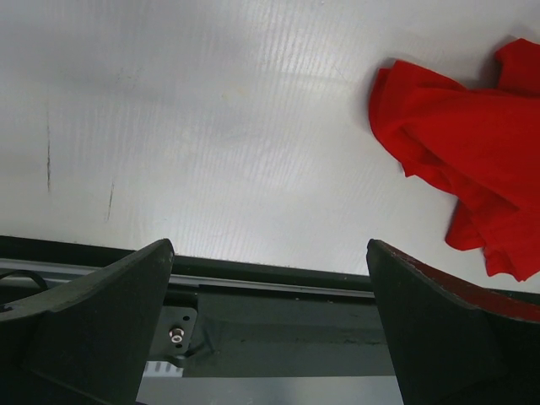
- lens-to-spot at pixel (385, 248) distance: 0.130 m
- the spot at pixel (85, 356) camera depth: 0.082 m
- the spot at pixel (298, 111)/the spot at pixel (486, 379) farther from lens: the spot at pixel (298, 111)
